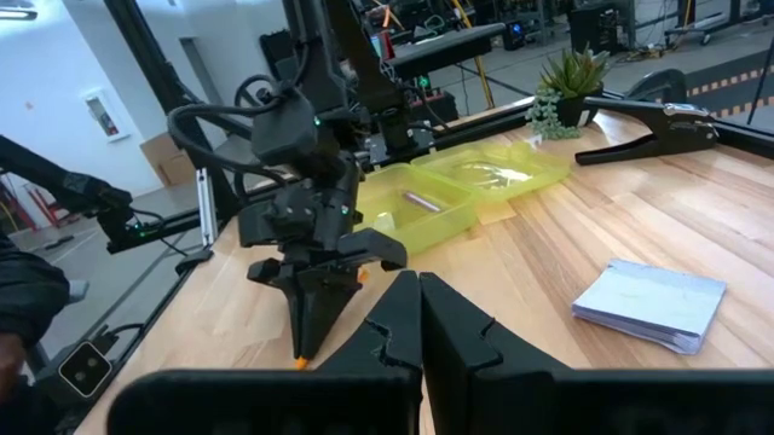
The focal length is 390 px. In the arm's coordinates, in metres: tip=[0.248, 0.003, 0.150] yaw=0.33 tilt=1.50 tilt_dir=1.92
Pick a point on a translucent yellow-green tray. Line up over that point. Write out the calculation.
Translucent yellow-green tray: pixel (471, 187)
Where the gripper would land: below the picture
Offset right in the picture ≈ 0.060 m
Offset up in the picture ≈ 0.352 m
Picture right, in the arm's axes = (cos(yaw), sin(yaw)) = (cos(0.33), sin(0.33)) = (0.946, 0.324)
Picture up, in the arm's axes = (-sin(yaw), cos(yaw)) = (-0.324, 0.946)
Move = offset right * picture right + offset up * picture up = 0.060 * (0.946, 0.324) + 0.352 * (-0.324, 0.946) = (-0.057, 0.352) m
Target = tip + move = (0.248, 0.003) + (-0.057, 0.352) = (0.191, 0.355) m
Distance to move = sqrt((-0.057)^2 + 0.352^2) = 0.357 m
Lined up to begin with (within 0.02 m)? 0.357 >= 0.02, so no
